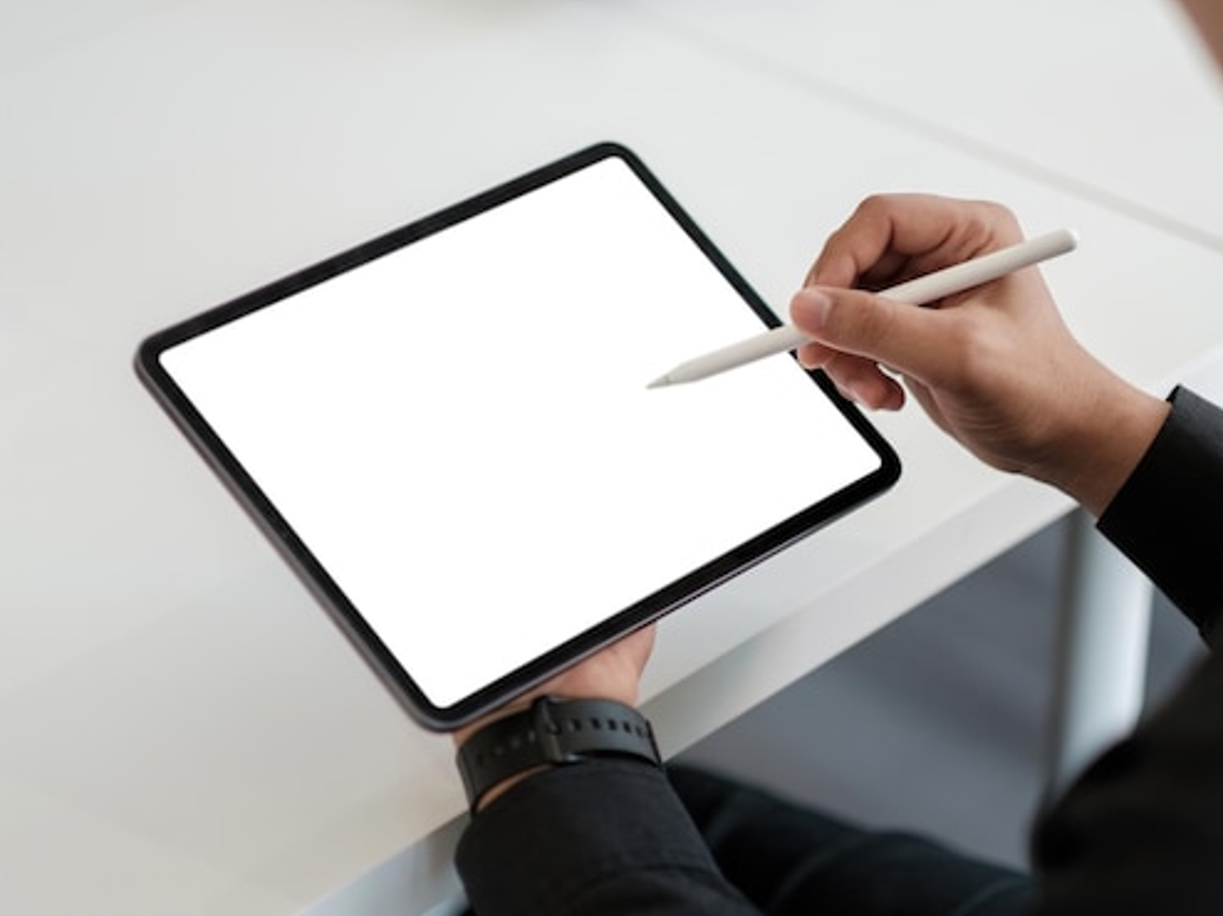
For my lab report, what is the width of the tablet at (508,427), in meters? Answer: Around 0.241 m
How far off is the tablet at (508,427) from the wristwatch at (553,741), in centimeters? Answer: Around 12.8 cm
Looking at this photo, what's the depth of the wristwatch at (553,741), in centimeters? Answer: Around 116.9 cm
